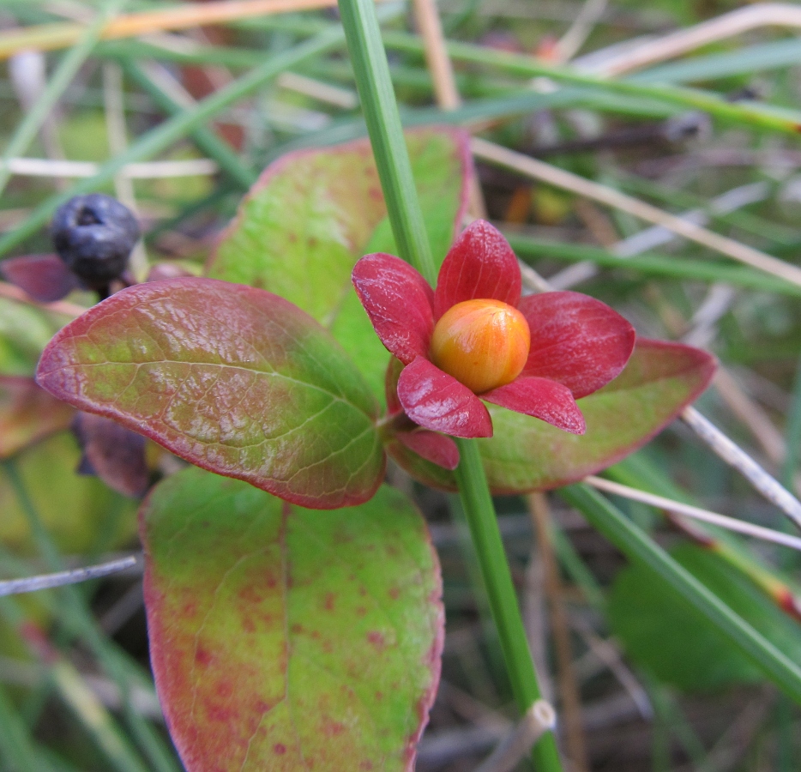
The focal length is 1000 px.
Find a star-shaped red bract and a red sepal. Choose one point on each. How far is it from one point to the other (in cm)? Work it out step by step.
Star-shaped red bract: at (489, 338), depth ≈ 8.6 cm
Red sepal: at (575, 340), depth ≈ 9.3 cm
Difference across the image ≈ 0.9 cm
Depth difference = 9.3 - 8.6 = 0.7 cm
Straight-line distance = √(difference across the image² + depth difference²) = √(0.9² + 0.7²) = 1.1 cm
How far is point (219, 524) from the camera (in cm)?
9.5
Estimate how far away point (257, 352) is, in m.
0.087
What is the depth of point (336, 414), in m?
0.092
